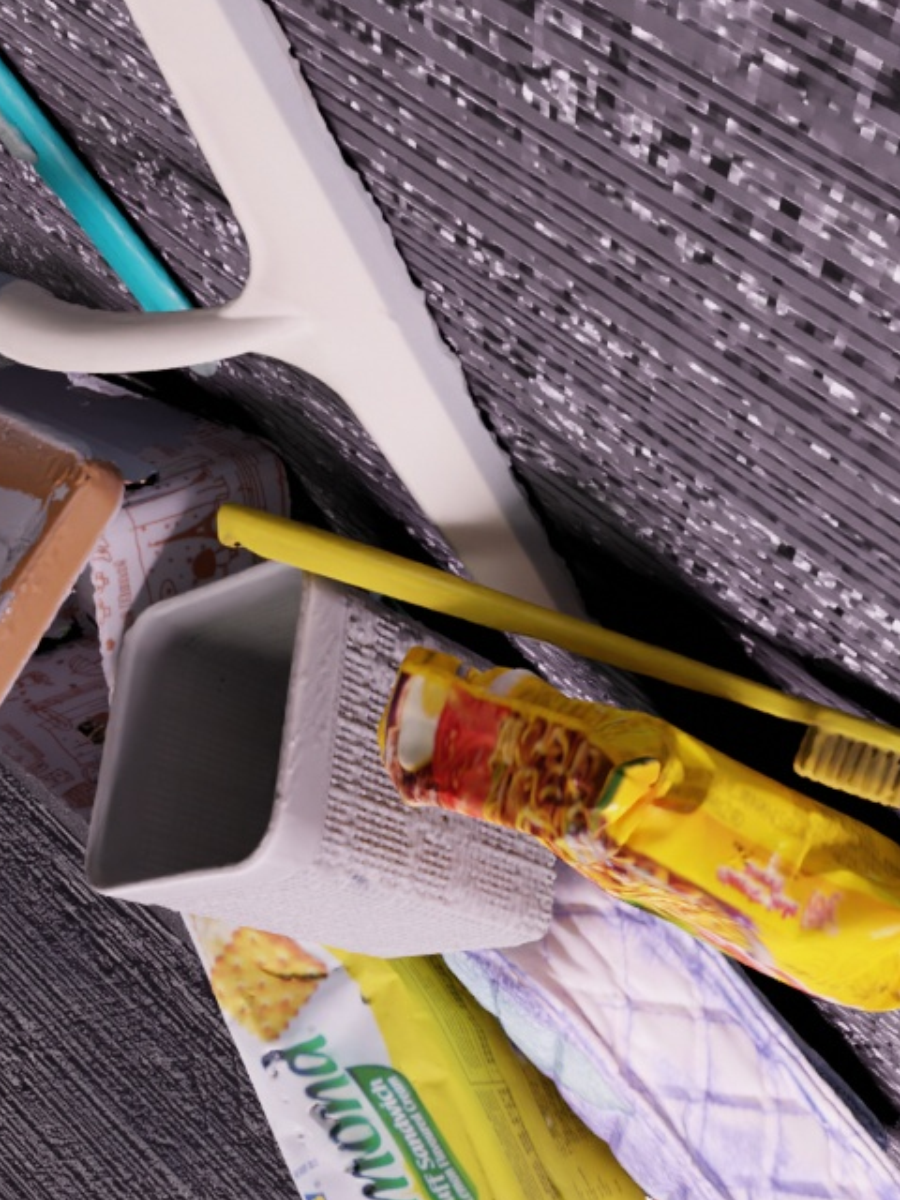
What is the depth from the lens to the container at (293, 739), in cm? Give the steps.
Opposite edges: (87, 857), (554, 857)
Physical span across the line of sight: about 13.8 cm
Span in pixels = 554 - 87 = 467 px
Focal length: about 1720 px
Distance from the camera = focal length * physical span / span in pixels = 1720 * 13.8 / 467 = 50.8 cm
